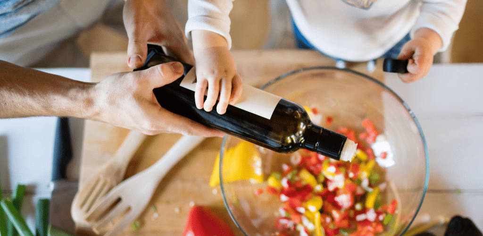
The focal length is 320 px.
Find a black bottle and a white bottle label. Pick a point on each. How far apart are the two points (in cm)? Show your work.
Black bottle: pixel (251, 124), depth ≈ 40.4 cm
White bottle label: pixel (246, 99), depth ≈ 39.7 cm
Difference in the image plane ≈ 3.2 cm
Depth difference = 40.4 − 39.7 = 0.7 cm
Distance = √(difference in the image plane² + depth difference²) = √(3.2² + 0.7²) = 3.3 cm
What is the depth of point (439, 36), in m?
0.553
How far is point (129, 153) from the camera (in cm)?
59.9
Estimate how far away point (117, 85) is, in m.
0.415
